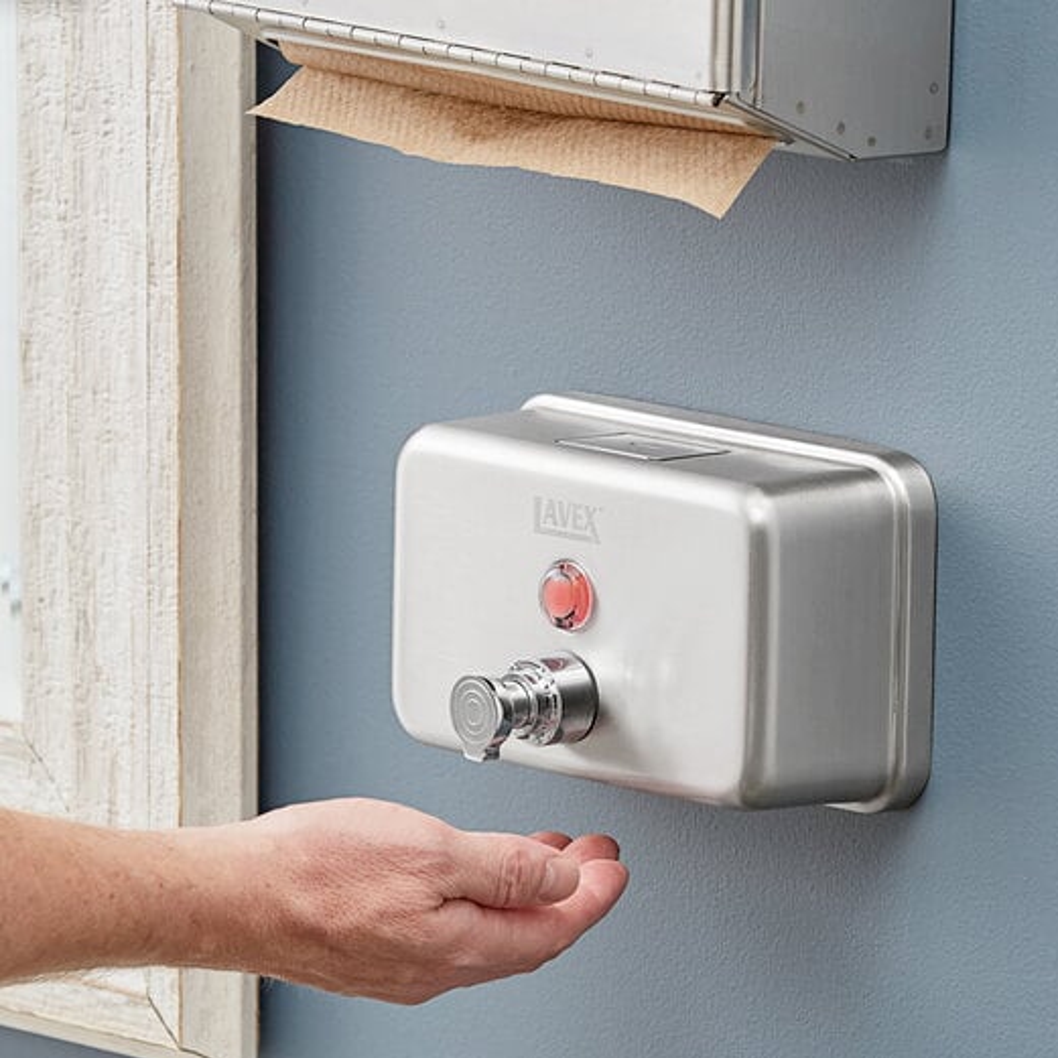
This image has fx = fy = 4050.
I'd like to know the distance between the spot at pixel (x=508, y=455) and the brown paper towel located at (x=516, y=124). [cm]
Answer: 13.8 centimeters
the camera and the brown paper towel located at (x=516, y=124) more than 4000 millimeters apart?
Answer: no
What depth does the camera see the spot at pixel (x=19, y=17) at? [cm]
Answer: 186.6 centimeters
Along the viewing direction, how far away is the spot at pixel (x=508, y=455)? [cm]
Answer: 169.6 centimeters
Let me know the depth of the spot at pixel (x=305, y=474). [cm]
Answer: 185.5 centimeters
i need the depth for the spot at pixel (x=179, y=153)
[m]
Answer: 1.812 meters
